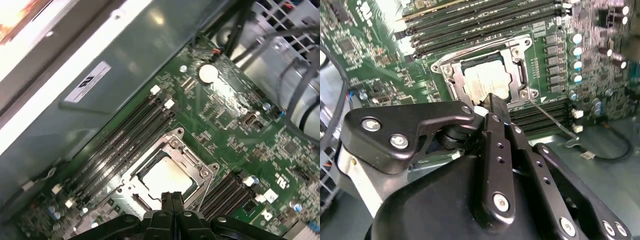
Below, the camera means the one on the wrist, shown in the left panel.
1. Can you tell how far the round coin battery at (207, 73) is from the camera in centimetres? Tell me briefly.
It's roughly 21.5 centimetres from the lens.
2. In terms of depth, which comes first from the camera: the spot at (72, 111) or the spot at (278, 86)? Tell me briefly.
The spot at (72, 111), by the look of it.
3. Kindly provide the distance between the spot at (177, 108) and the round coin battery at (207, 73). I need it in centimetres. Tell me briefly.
approx 5.2 centimetres
